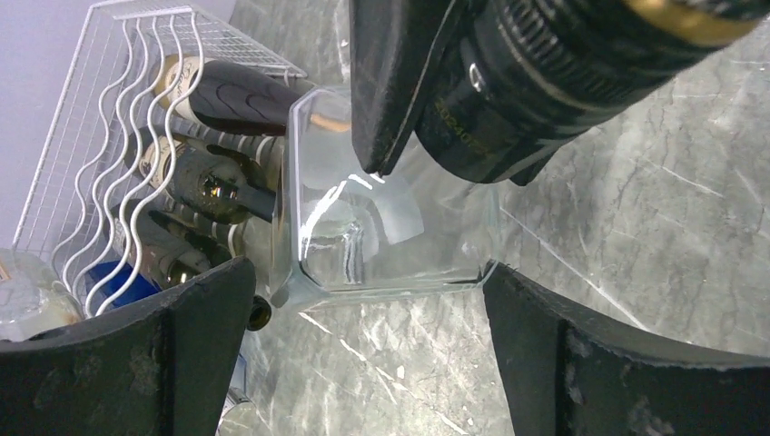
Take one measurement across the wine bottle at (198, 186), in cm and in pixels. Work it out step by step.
Actual span: about 5.7 cm
Edges: (188, 205), (216, 154)
Span in the image = sqrt((216 - 188)^2 + (205 - 154)^2) = 58 px
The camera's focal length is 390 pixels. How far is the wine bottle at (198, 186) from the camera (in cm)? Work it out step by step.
Distance from the camera = focal length * actual span / span in the image = 390 * 5.7 / 58 = 38.3 cm
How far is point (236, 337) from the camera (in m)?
0.130
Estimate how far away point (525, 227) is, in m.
0.258
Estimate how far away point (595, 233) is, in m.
0.233
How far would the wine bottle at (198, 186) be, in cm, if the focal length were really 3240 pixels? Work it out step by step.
Distance from the camera = focal length * actual span / span in the image = 3240 * 5.7 / 58 = 318.4 cm
